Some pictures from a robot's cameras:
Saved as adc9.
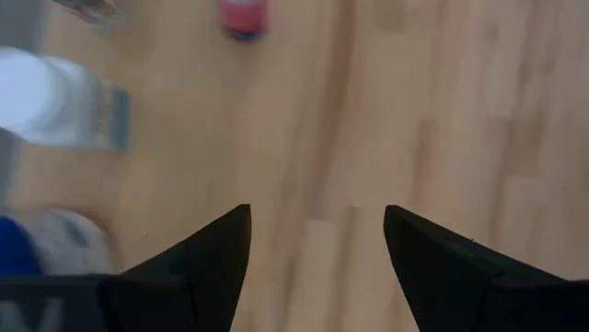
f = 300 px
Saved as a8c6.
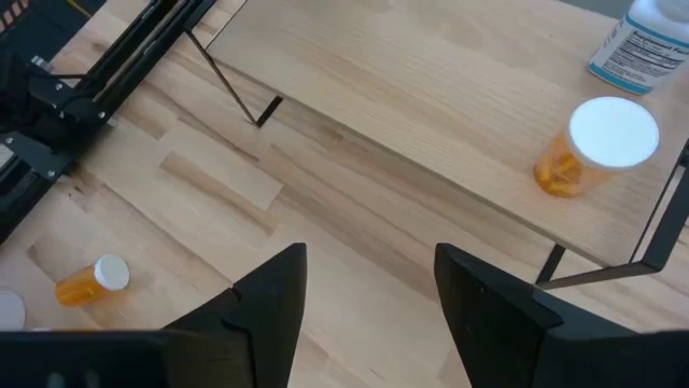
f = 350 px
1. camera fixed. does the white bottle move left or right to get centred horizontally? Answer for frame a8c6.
left
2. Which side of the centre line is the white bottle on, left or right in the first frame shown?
left
